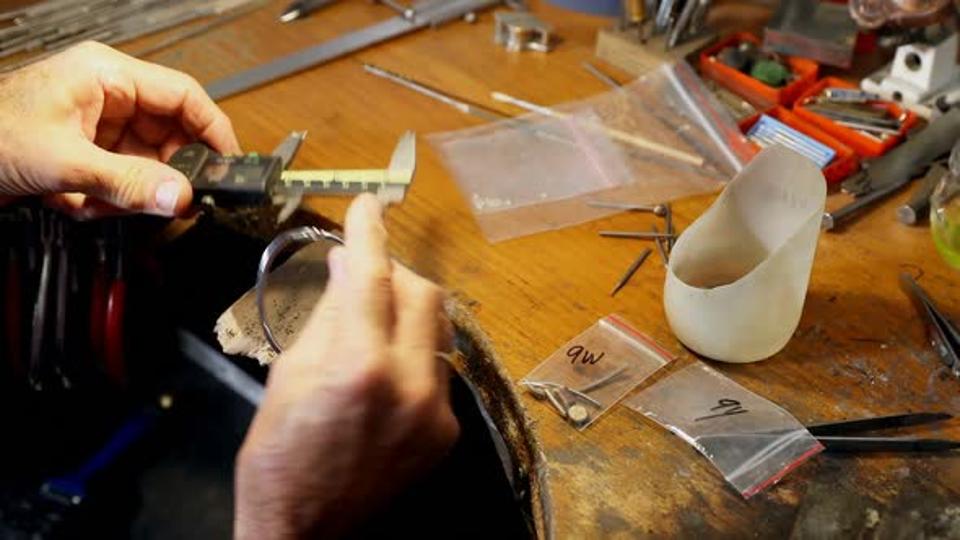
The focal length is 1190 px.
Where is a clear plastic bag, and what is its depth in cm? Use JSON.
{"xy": [594, 153], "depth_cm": 80.7}
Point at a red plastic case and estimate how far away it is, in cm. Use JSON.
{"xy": [848, 132], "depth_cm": 77.9}
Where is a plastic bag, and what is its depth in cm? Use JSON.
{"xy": [728, 426], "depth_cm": 62.2}
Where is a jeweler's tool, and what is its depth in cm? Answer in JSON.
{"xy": [287, 184], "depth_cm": 73.0}
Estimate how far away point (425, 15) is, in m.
0.94
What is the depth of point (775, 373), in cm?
65.2
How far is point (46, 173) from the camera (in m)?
0.69
